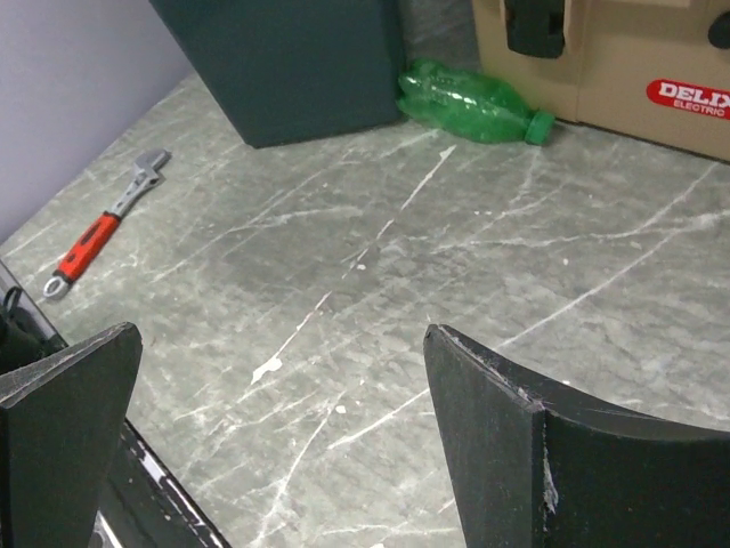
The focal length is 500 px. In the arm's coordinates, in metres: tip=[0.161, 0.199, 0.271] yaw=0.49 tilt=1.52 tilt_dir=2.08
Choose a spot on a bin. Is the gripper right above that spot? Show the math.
Bin: pixel (297, 59)
Where the gripper would land: (425, 510)
Gap right in the image ≈ -0.055 m
Gap up in the image ≈ 0.413 m
Image right, in the arm's axes = (cos(yaw), sin(yaw)) = (cos(0.49), sin(0.49)) = (0.882, 0.471)
Image up, in the arm's axes = (-sin(yaw), cos(yaw)) = (-0.471, 0.882)
Move = gap right · image right + gap up · image up = -0.055 · (0.882, 0.471) + 0.413 · (-0.471, 0.882) = (-0.243, 0.338) m
Goal = tip + move = (0.161, 0.199) + (-0.243, 0.338) = (-0.082, 0.537) m
Length of the move = √((-0.243)² + 0.338²) = 0.416 m
Lined up (within 0.02 m)? 0.416 ≥ 0.02, so no
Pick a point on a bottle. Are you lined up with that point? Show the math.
Bottle: pixel (461, 102)
Where the gripper would land: (425, 510)
Gap right in the image ≈ 0.096 m
Gap up in the image ≈ 0.368 m
Image right, in the arm's axes = (cos(yaw), sin(yaw)) = (cos(0.49), sin(0.49)) = (0.882, 0.471)
Image up, in the arm's axes = (-sin(yaw), cos(yaw)) = (-0.471, 0.882)
Move = gap right · image right + gap up · image up = 0.096 · (0.882, 0.471) + 0.368 · (-0.471, 0.882) = (-0.089, 0.370) m
Goal = tip + move = (0.161, 0.199) + (-0.089, 0.370) = (0.072, 0.569) m
Length of the move = √((-0.089)² + 0.370²) = 0.381 m
Lined up (within 0.02 m)? 0.381 ≥ 0.02, so no
